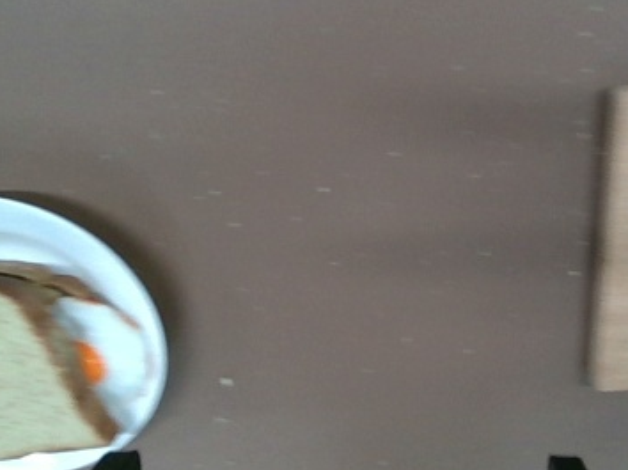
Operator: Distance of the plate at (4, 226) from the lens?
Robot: 47.9 centimeters
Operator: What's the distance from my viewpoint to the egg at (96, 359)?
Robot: 49.6 centimeters
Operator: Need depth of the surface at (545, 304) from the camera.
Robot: 50.2 centimeters
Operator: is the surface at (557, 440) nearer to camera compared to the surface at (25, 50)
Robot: No
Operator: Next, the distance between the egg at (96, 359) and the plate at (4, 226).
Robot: 10.8 centimeters
